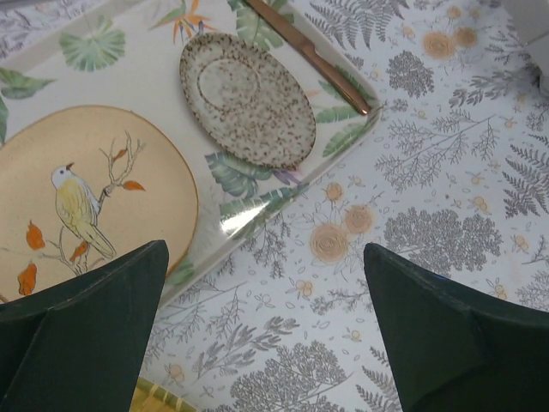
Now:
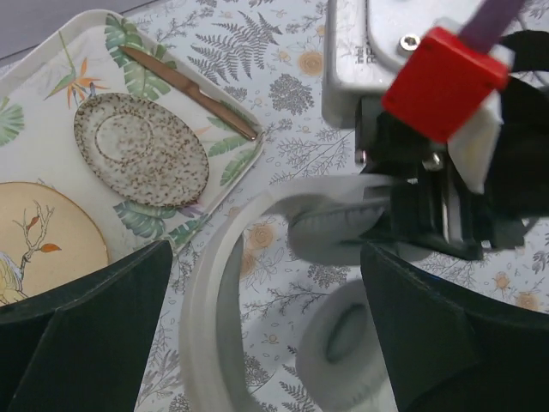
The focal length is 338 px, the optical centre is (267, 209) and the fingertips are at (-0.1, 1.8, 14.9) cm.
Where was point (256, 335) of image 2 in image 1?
[337, 327]
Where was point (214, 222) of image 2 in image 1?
[310, 195]
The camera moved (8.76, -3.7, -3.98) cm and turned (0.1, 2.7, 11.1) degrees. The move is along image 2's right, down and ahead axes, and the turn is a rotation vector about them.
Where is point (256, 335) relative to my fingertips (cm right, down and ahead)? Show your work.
In image 1: (337, 327)
Lens distortion: small
Corrected for the turn = (337, 327) rotated by (-0.1, -2.7, -11.1) degrees = (342, 312)
Disparity in x = 342 − 256 = 86 px
Pixels from centre = 342 − 267 = 75 px
Depth = (focal length × move right − pixels from centre × move ahead) ÷ disparity = (338 × 8.76 − 75 × (-3.98)) ÷ 86 = (2960.88 − (-298.5)) ÷ 86 = 3259.38 ÷ 86 = 37.9 cm
Right of the camera = (x − centre x) × depth ÷ focal length = (256 − 267) × 37.9 ÷ 338 = -1.2 cm
Down from the camera = (y − centre y) × depth ÷ focal length = (335 − 209) × 37.9 ÷ 338 = 14.1 cm
Offset = (right, down, depth) − fingertips = (-1.2, 14.1, 37.9) − (-0.1, 1.8, 14.9) = (-1.1, 12.3, 23.0) cm
Between the fingers? no
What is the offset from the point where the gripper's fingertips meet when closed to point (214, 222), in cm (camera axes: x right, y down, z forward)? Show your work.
In image 1: (310, 195)
Lens distortion: small
Corrected for the turn = (310, 195) rotated by (-0.1, -2.7, -11.1) degrees = (291, 189)
Disparity in x = 291 − 214 = 77 px
Pixels from centre = 291 − 267 = 24 px
Depth = (focal length × move right − pixels from centre × move ahead) ÷ disparity = (338 × 8.76 − 24 × (-3.98)) ÷ 77 = (2960.88 − (-95.52)) ÷ 77 = 3056.4 ÷ 77 = 39.7 cm
Right of the camera = (x − centre x) × depth ÷ focal length = (214 − 267) × 39.7 ÷ 338 = -6.2 cm
Down from the camera = (y − centre y) × depth ÷ focal length = (222 − 209) × 39.7 ÷ 338 = 1.5 cm
Offset = (right, down, depth) − fingertips = (-6.2, 1.5, 39.7) − (-0.1, 1.8, 14.9) = (-6.1, -0.3, 24.8) cm
Between the fingers? no
